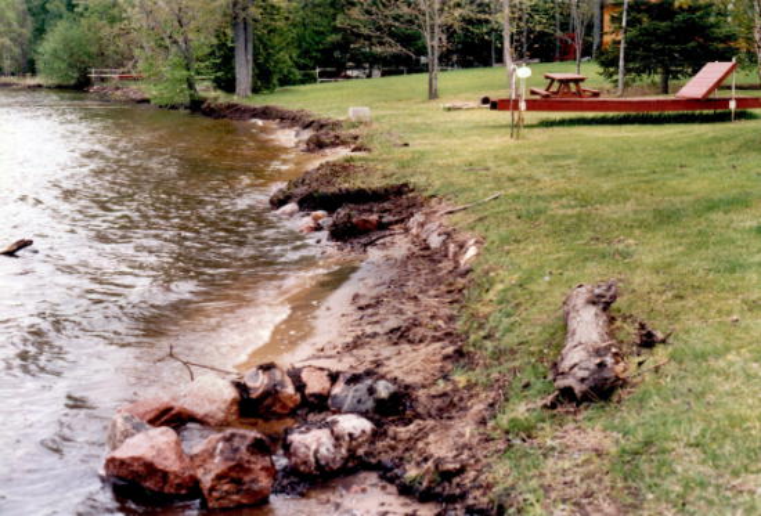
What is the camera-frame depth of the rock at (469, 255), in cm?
877.3
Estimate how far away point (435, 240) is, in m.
10.070
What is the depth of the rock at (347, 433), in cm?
537.9
